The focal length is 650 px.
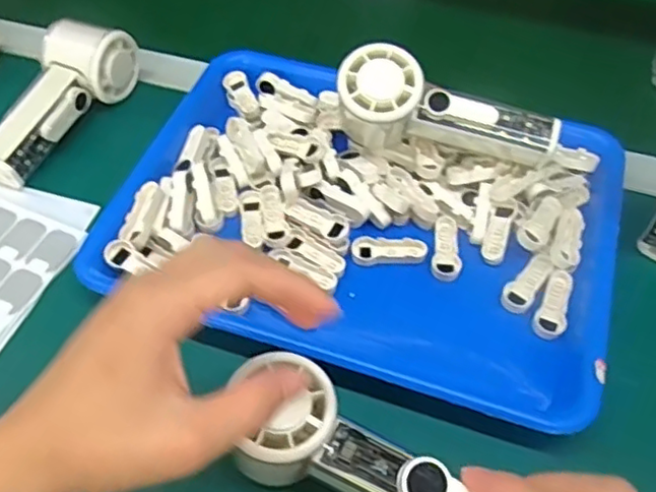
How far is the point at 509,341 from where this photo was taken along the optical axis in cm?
41.9

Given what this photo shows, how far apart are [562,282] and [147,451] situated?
11.75 inches

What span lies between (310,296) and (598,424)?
27.8 cm

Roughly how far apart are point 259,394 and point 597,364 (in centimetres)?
21.8

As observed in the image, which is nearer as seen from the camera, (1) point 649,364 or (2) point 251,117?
(1) point 649,364

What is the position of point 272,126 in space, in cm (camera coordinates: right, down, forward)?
(-4.3, -9.4, 51.3)

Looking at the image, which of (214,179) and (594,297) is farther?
(214,179)

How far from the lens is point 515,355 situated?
41.0 centimetres

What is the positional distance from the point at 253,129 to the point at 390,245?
0.476ft

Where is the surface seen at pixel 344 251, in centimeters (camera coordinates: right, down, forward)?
(1.2, 0.4, 44.9)

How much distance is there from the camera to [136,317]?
9.69 inches

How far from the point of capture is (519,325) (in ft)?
1.386

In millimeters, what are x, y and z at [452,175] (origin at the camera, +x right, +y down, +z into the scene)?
(90, -51, 474)

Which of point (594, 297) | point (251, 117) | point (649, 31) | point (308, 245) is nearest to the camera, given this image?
point (594, 297)

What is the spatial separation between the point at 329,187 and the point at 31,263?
21.4 centimetres

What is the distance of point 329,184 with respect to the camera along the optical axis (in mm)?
467

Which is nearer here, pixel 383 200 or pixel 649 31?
pixel 383 200

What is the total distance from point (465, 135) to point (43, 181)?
32.6 centimetres

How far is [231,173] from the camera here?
0.486m

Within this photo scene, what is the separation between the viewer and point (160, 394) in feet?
0.795

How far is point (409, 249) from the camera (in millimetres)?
452

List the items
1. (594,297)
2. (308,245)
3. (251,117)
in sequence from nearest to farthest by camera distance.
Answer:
1. (594,297)
2. (308,245)
3. (251,117)

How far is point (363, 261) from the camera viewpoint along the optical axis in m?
0.450
